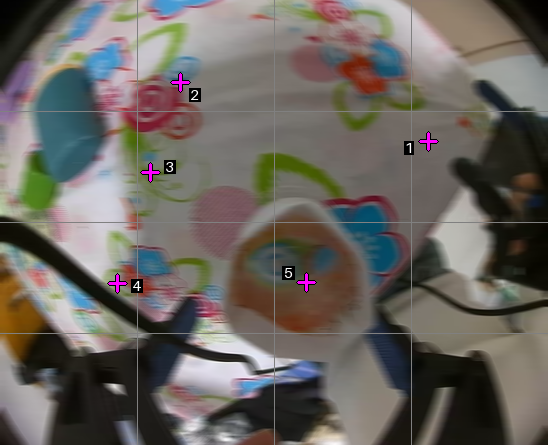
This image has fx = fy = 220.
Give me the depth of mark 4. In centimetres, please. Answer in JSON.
{"value_cm": 18.3}

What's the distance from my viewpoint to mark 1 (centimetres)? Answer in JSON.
{"value_cm": 13.6}

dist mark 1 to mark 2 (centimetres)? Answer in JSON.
{"value_cm": 20.3}

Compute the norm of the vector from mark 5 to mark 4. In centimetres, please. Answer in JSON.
{"value_cm": 19.8}

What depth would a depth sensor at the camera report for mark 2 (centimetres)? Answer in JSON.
{"value_cm": 12.9}

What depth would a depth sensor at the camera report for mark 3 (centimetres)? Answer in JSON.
{"value_cm": 15.0}

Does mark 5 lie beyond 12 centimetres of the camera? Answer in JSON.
{"value": true}

